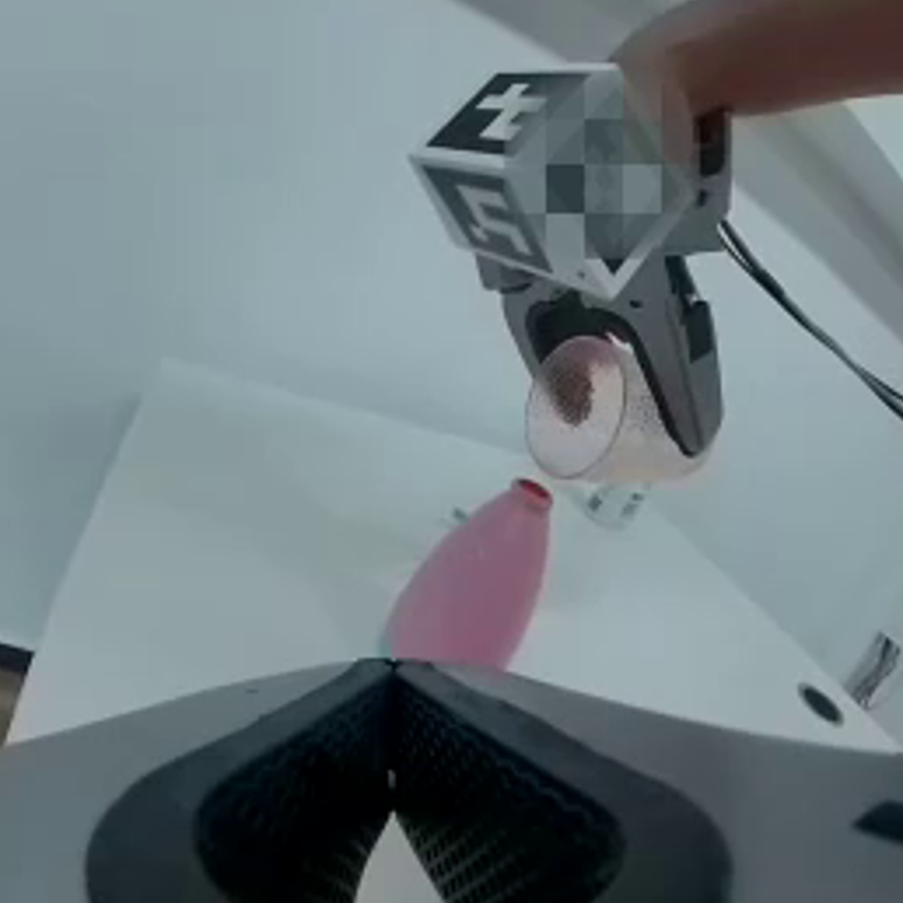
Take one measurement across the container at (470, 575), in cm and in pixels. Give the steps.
Real size ≈ 7.1 cm
Opposite edges: (432, 553), (538, 607)
Apparent size = √((538 - 432)² + (607 - 553)²) = 119 px
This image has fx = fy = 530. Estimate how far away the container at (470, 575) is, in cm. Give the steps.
Distance from the camera = focal length · real size / apparent size = 530 · 7.1 / 119 = 31.6 cm
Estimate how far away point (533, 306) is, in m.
0.294
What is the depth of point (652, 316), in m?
0.228
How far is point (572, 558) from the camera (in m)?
0.554
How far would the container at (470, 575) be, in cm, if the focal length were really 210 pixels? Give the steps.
Distance from the camera = focal length · real size / apparent size = 210 · 7.1 / 119 = 12.5 cm
